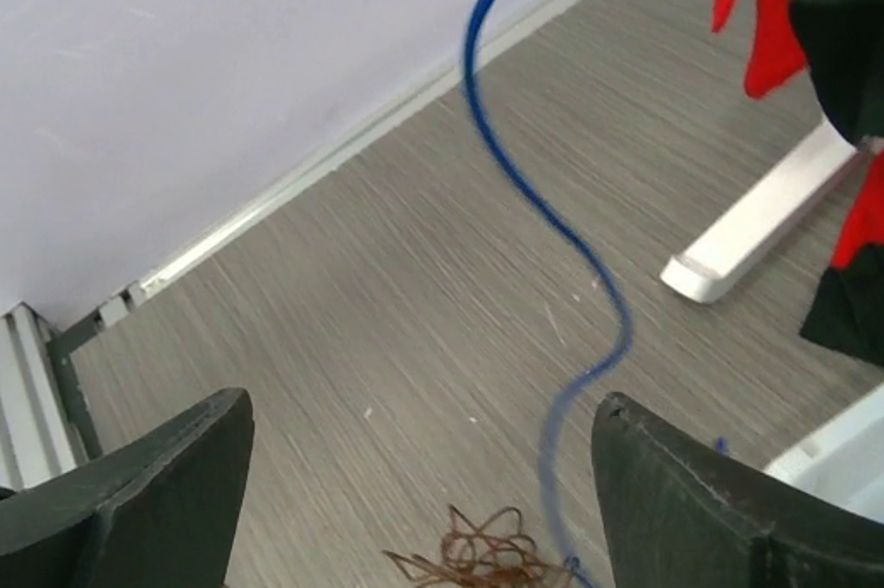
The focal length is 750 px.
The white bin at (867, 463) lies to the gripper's right.
